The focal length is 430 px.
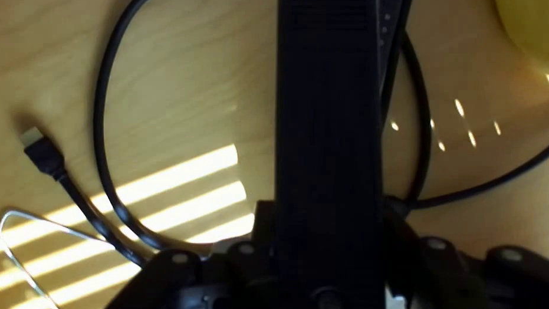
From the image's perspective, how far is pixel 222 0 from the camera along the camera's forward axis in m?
0.325

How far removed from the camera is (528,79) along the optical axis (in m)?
0.368

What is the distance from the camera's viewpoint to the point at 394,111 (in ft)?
1.152

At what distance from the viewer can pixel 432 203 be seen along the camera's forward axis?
35.8 cm

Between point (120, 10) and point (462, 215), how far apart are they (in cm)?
31.5

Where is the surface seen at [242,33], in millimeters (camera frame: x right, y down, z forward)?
(-25, -91, 330)

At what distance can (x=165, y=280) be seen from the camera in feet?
0.348

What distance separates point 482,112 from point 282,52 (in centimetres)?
26.4

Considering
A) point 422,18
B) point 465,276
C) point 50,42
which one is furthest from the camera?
point 422,18

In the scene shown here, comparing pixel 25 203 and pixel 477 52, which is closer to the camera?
pixel 25 203

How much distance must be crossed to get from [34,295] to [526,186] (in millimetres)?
408

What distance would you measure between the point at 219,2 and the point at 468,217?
10.44 inches

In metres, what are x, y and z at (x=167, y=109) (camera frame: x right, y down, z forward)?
(-0.082, -0.034, 0.325)

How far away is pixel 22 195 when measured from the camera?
0.313 m

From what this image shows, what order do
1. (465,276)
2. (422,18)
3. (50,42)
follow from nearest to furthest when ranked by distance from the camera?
1. (465,276)
2. (50,42)
3. (422,18)

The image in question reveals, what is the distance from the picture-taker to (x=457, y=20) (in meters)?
0.354

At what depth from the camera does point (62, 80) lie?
0.311m

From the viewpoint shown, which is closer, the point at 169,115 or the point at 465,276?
the point at 465,276

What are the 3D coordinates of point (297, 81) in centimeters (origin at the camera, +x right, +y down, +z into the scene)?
(0.8, -2.6, 15.4)

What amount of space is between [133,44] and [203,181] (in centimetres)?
11.5

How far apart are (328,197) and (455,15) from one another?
0.271 metres

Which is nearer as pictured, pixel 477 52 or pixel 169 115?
pixel 169 115

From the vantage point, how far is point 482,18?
357 mm
